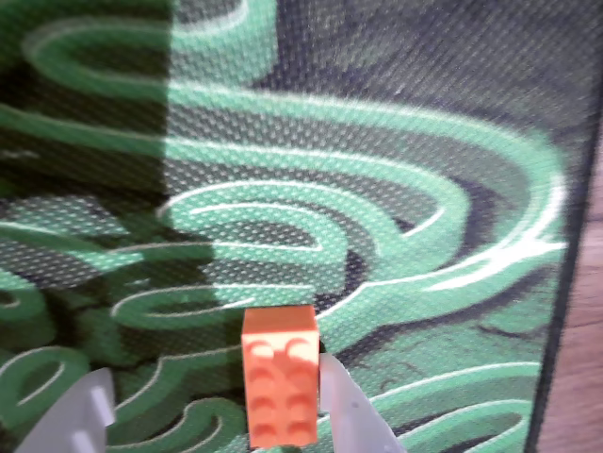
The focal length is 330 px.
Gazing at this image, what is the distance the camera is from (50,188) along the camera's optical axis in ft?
0.22

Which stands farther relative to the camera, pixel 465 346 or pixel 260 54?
pixel 465 346

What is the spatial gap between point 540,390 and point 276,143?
0.10 meters

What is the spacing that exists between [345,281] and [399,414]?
0.151 ft

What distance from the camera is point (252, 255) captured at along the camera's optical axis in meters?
0.07

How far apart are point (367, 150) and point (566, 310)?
7.1cm

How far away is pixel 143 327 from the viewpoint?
0.258 ft

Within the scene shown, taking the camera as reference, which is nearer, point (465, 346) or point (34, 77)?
point (34, 77)

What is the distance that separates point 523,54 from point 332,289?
0.201 feet

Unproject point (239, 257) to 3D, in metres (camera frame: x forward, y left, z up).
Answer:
(0.074, 0.008, -0.002)

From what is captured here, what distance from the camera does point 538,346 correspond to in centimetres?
8.9

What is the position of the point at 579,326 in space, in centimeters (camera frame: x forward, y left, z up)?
(8.8, -8.3, -2.1)

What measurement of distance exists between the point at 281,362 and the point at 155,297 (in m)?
0.03

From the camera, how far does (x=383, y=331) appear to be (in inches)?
3.28

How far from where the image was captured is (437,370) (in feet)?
0.29

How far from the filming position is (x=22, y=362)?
0.08 metres

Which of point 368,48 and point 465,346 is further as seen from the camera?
point 465,346

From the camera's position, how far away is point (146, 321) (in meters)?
0.08

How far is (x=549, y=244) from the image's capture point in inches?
3.09

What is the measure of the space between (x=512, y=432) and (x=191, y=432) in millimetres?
96

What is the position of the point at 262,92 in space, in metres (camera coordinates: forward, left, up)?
(0.063, 0.002, 0.030)
